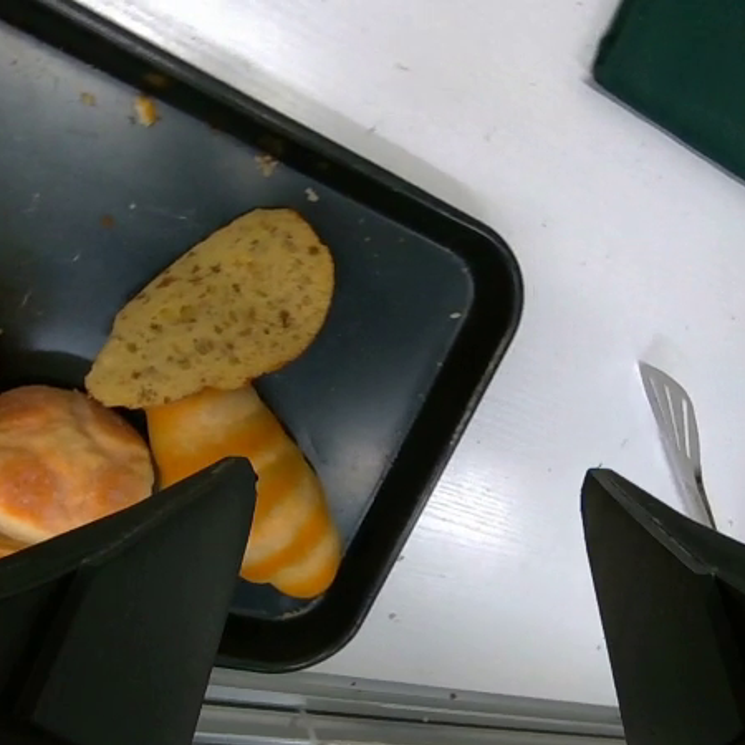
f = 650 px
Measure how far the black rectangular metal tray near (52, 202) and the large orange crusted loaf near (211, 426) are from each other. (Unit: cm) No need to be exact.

distance from the black rectangular metal tray near (52, 202) to the large orange crusted loaf near (211, 426) is roughly 10 centimetres

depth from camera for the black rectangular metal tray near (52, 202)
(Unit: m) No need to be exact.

In this image, the depth of the black rectangular metal tray near (52, 202) is roughly 0.23 metres.

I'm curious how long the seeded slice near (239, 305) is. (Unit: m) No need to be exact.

Judging from the image, the seeded slice near (239, 305) is about 0.10 metres long.

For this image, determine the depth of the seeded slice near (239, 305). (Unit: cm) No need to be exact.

The seeded slice near (239, 305) is at a depth of 24 centimetres.

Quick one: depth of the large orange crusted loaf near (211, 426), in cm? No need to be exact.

The distance between the lens and the large orange crusted loaf near (211, 426) is 26 centimetres.

